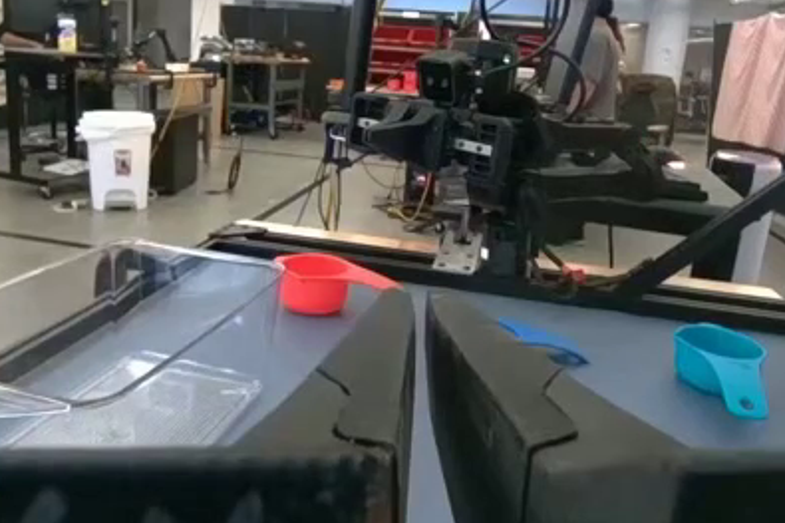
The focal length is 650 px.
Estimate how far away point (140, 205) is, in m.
4.456
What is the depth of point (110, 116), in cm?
436.7
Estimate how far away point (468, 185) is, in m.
0.653
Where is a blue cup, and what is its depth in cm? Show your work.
Position in the image: (720, 356)
Edge pixels: (678, 371), (760, 371)
Span in the image = 760 - 678 = 82 px
Actual span ≈ 6.9 cm
Depth = focal length · actual span / span in the image = 650 · 6.9 / 82 = 54.7 cm
